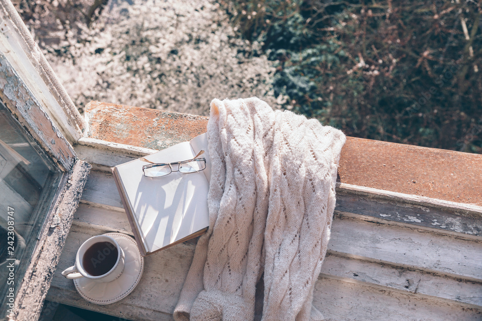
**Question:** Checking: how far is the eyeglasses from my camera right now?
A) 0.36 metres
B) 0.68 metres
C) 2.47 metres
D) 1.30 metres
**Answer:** B

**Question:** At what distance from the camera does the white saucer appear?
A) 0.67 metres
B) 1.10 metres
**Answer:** A

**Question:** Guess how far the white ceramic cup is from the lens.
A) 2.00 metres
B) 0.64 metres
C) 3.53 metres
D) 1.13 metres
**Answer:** B

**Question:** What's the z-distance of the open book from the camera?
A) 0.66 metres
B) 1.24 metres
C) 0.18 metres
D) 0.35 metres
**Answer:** A

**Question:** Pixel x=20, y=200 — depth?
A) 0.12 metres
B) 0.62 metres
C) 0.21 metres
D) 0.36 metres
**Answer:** B

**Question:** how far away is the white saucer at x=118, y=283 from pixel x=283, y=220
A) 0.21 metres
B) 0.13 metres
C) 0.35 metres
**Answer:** C

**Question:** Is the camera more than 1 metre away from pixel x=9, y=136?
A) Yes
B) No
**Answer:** B

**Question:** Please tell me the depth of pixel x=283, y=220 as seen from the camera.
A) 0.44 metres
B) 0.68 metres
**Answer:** B

